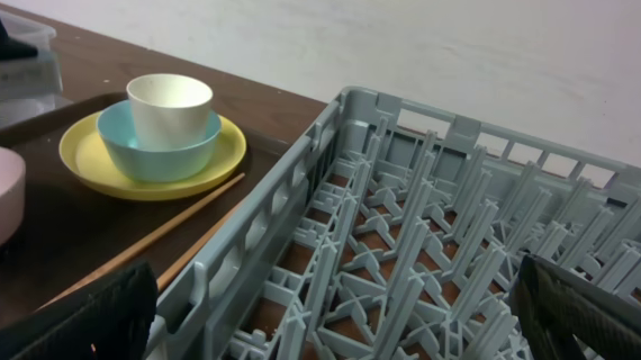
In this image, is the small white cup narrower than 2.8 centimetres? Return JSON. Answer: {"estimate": false}
